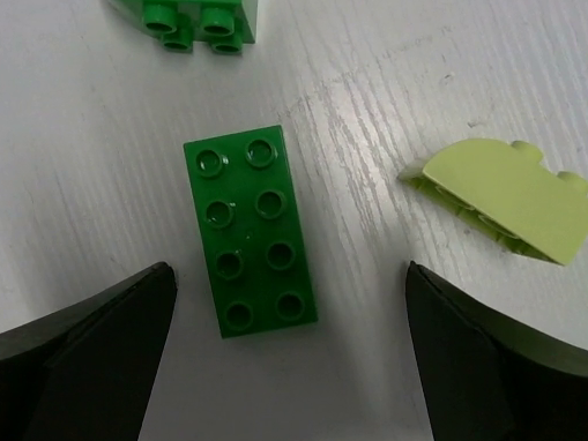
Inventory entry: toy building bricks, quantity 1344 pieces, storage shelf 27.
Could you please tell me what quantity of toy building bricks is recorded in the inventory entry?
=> 1344 pieces
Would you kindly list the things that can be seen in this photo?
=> Two green toy bricks, a lime toy brick with a curved side, a pale surface and two black gripper fingers are in view.
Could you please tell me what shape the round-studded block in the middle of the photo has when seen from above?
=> A rectangle
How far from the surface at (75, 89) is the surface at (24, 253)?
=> 57 millimeters.
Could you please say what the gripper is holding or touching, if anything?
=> The gripper doesn't appear to be holding anything, as its fingers are open.
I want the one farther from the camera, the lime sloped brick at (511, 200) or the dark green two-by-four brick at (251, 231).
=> The dark green two-by-four brick.
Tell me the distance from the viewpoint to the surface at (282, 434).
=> 154 millimeters.
